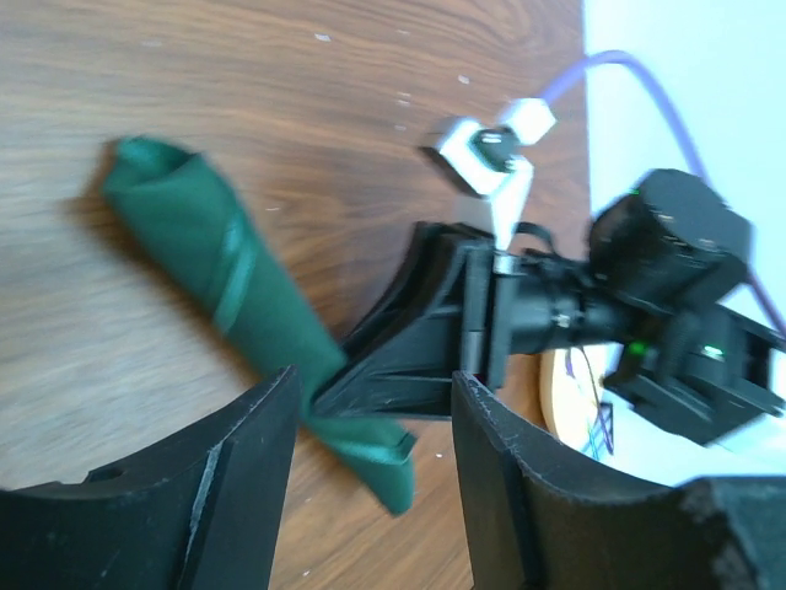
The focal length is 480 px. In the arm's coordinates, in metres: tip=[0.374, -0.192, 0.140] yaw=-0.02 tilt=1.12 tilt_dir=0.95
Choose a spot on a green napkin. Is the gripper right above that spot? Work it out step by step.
Green napkin: at (176, 203)
Spot straight below the gripper: (179, 346)
Offset right in the image ≈ -0.016 m
Offset up in the image ≈ 0.063 m
Image right, in the arm's axes = (cos(yaw), sin(yaw)) = (cos(-0.02), sin(-0.02)) = (1.000, -0.020)
Image up, in the arm's axes = (-sin(yaw), cos(yaw)) = (0.020, 1.000)
Move = offset right × image right + offset up × image up = -0.016 × (1.000, -0.020) + 0.063 × (0.020, 1.000) = (-0.015, 0.063) m
New position = tip + move = (0.374, -0.192) + (-0.015, 0.063) = (0.359, -0.129) m
Length of the move = √((-0.015)² + 0.063²) = 0.065 m
Lined up (within 0.02 m)? 0.065 ≥ 0.02, so no
